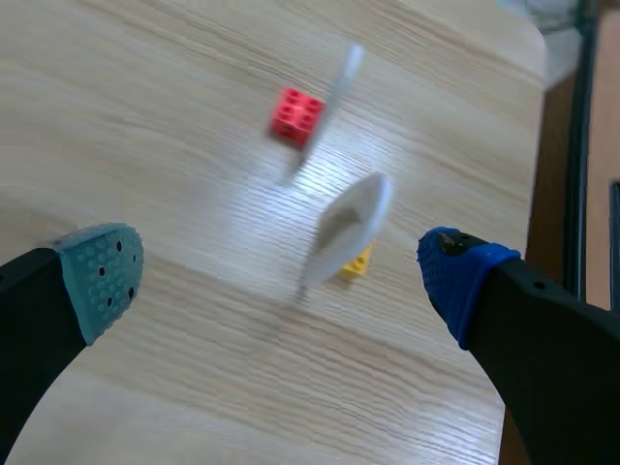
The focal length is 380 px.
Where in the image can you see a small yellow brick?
(356,263)

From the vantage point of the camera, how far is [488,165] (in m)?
0.37

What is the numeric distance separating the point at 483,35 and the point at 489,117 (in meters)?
0.11

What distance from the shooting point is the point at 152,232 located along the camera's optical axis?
10.16 inches

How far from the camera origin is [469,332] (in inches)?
3.85

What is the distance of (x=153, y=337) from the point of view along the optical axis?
240mm

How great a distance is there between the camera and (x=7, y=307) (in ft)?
0.23

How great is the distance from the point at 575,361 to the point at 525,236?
0.33m

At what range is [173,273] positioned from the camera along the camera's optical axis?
25.5 centimetres

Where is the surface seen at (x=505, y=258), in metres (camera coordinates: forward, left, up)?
(0.088, -0.044, -0.006)

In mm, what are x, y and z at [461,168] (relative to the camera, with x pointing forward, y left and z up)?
(356, -137, 59)

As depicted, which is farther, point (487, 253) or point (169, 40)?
point (169, 40)

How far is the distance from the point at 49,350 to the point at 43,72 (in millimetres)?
268

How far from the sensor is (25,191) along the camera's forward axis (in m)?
0.24

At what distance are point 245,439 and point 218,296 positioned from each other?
0.09 metres

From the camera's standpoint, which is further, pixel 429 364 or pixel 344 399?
pixel 429 364

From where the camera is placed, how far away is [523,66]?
0.42 m

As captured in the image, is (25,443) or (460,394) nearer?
(25,443)
